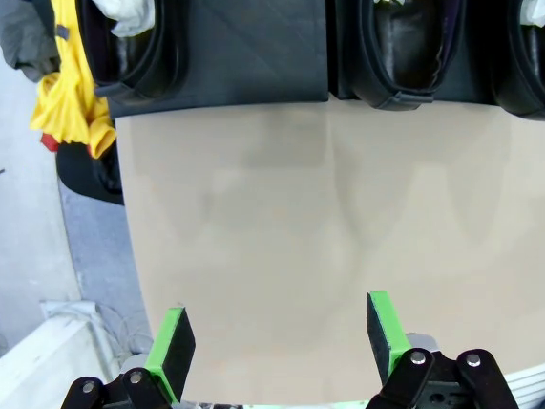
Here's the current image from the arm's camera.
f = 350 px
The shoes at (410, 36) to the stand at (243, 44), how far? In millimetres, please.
approx 140 mm
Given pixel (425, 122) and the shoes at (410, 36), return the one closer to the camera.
The shoes at (410, 36) is in front.
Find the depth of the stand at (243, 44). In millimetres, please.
281 mm from the camera.
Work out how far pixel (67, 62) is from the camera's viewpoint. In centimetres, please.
I'd say 60.1 cm.
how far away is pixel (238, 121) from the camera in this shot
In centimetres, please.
Estimated at 36.8 cm.
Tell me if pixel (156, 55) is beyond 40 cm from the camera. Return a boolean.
False
